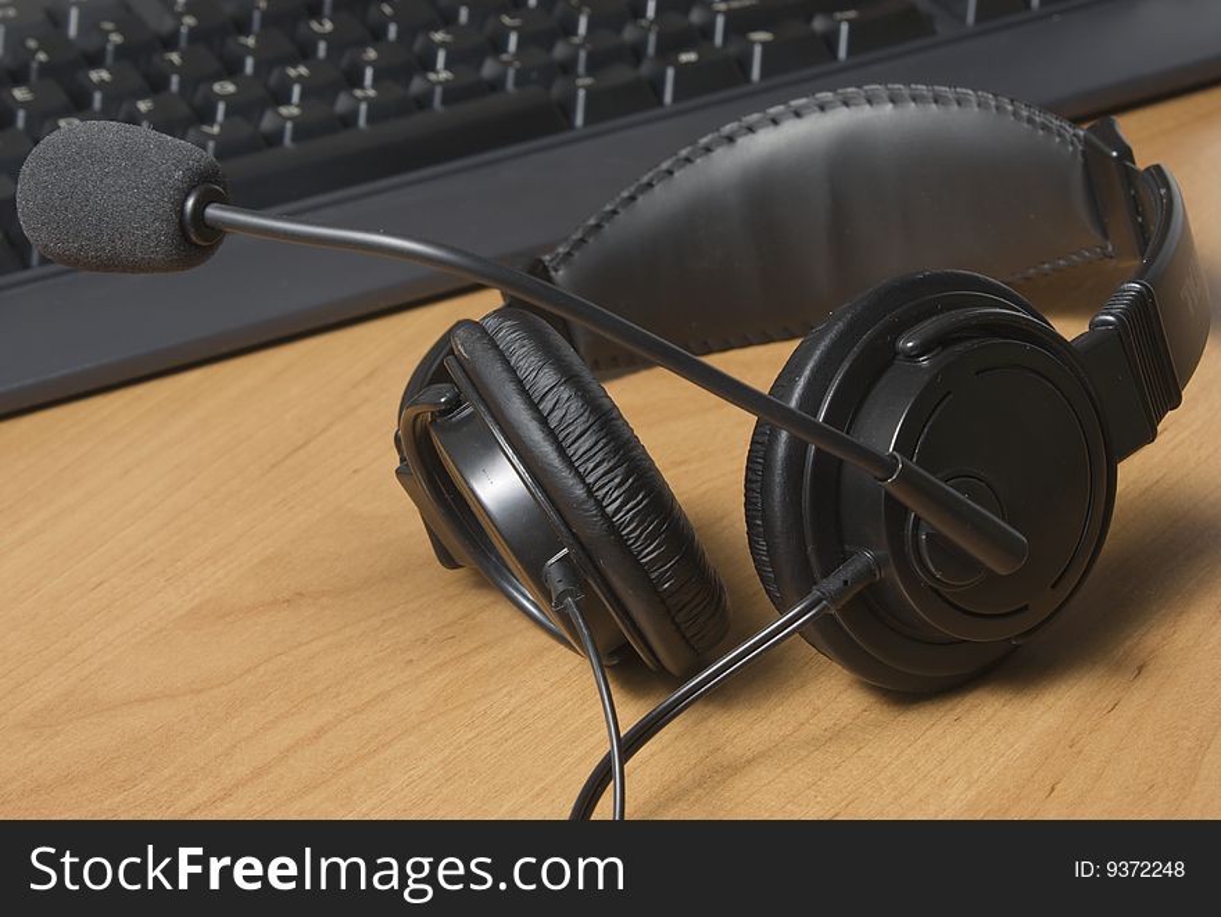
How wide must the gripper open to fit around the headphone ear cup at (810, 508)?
7.0 cm.

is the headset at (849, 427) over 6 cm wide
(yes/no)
Yes.

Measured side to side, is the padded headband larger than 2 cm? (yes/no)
Yes.

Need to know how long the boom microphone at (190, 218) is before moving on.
19.6 cm.

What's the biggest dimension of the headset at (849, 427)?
23.3 cm.

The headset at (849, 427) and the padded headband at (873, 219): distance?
13.9 cm.

